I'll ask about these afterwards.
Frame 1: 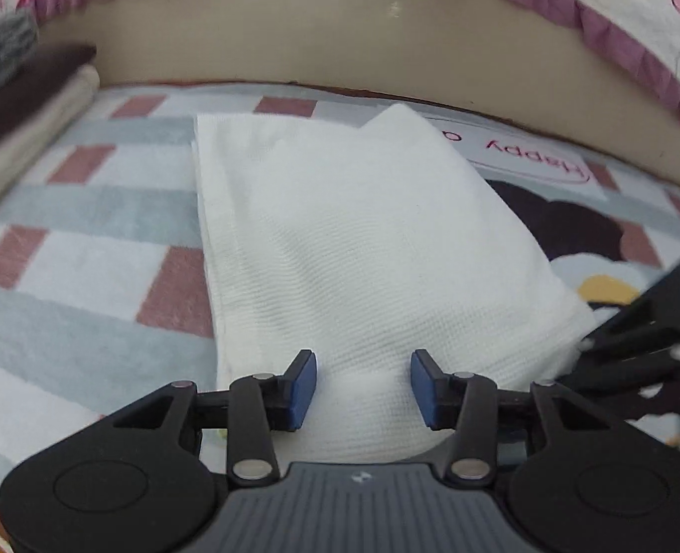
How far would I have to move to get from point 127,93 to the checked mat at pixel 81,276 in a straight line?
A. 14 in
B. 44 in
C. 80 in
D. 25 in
A
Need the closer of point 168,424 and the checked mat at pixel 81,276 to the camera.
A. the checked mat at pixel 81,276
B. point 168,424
B
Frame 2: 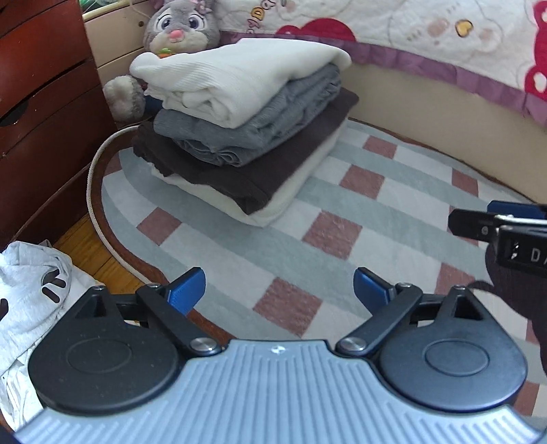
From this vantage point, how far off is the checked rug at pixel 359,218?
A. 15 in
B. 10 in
A
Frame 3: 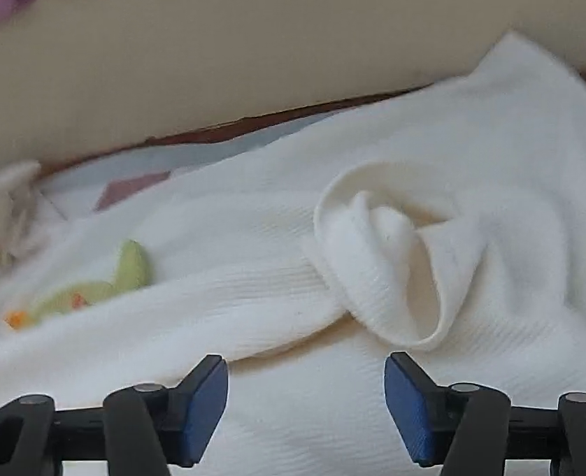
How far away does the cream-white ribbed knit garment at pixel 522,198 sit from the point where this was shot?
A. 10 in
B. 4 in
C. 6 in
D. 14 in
A
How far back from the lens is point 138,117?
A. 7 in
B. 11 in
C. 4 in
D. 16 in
D
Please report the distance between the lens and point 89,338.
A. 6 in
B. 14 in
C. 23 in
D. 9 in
D
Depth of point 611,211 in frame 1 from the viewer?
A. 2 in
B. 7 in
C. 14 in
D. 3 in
C
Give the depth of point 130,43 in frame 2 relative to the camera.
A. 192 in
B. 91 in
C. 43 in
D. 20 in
D
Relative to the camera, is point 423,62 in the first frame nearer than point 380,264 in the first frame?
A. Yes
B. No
B
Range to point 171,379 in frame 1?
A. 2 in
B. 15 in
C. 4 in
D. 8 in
D
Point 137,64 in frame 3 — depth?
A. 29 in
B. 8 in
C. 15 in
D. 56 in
C
